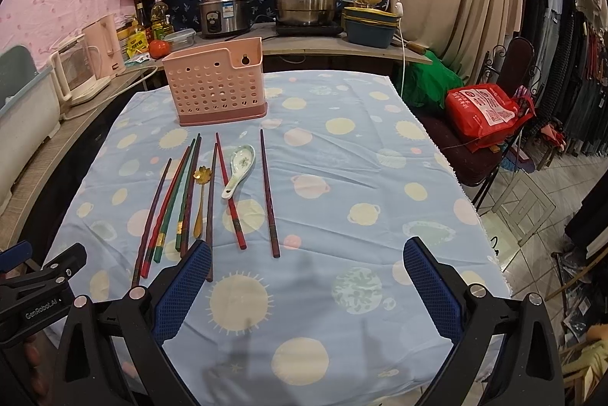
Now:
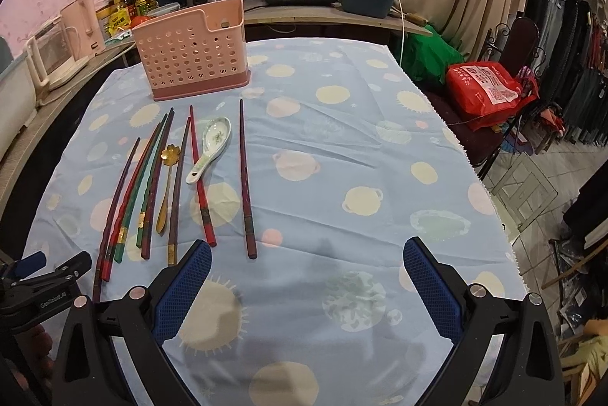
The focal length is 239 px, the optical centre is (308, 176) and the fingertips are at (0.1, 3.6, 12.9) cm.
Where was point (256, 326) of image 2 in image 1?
[279, 310]
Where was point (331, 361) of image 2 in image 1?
[339, 338]
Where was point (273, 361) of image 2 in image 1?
[292, 337]
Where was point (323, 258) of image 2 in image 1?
[333, 257]
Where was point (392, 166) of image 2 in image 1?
[389, 186]
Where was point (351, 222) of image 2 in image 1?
[355, 230]
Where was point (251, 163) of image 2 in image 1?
[273, 184]
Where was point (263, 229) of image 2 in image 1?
[284, 235]
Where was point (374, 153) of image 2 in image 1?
[374, 176]
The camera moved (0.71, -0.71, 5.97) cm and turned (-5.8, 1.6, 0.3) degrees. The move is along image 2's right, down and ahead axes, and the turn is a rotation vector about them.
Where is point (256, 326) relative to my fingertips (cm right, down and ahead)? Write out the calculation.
In image 1: (279, 310)
Lens distortion: too large to triangulate
Depth by eye ≈ 15.3 cm
Right of the camera ≈ -4.0 cm
Down from the camera ≈ 11.5 cm
From the fingertips = (right, down, depth) − fingertips = (-4.0, 11.5, 15.3) − (0.1, 3.6, 12.9) = (-4.1, 7.9, 2.4) cm
Between the fingers? no
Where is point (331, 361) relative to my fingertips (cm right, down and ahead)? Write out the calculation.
In image 1: (339, 338)
Lens distortion: too large to triangulate
Depth by eye ≈ 13.7 cm
Right of the camera ≈ 1.7 cm
Down from the camera ≈ 13.8 cm
From the fingertips = (right, down, depth) − fingertips = (1.7, 13.8, 13.7) − (0.1, 3.6, 12.9) = (1.6, 10.2, 0.8) cm
Between the fingers? no
